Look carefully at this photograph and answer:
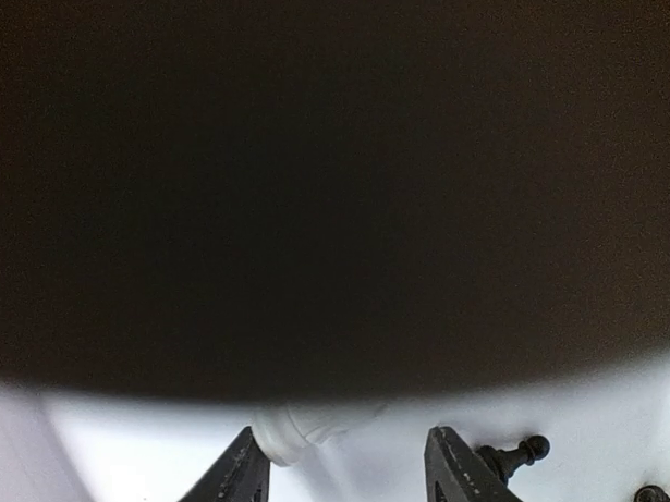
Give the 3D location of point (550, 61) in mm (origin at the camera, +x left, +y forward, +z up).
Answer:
(-51, 70, 45)

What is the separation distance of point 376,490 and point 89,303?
10.5 centimetres

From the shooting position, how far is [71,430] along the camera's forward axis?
100 millimetres

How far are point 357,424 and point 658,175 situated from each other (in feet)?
0.360

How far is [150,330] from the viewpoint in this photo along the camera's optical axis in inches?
3.63

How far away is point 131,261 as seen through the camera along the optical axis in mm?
88

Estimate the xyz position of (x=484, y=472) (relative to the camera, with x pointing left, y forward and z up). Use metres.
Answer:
(-0.031, 0.065, -0.047)

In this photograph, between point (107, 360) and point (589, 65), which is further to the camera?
point (107, 360)

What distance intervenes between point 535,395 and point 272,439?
7.3 centimetres

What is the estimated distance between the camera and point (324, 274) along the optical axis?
86mm

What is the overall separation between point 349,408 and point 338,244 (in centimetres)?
4.5

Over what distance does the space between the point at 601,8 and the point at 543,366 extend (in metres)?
0.098

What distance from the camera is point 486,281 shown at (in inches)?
3.27

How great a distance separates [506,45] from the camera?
70 millimetres

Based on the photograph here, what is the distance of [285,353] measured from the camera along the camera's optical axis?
9.1 cm

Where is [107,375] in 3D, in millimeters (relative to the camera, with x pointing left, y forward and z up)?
(72, 97, -39)

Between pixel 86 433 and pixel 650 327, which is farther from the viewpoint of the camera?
pixel 86 433

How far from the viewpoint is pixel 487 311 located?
0.085 meters

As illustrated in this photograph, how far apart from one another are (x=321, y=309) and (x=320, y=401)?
0.027 meters

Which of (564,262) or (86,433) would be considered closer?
(564,262)

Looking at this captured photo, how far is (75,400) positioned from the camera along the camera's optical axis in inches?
3.89
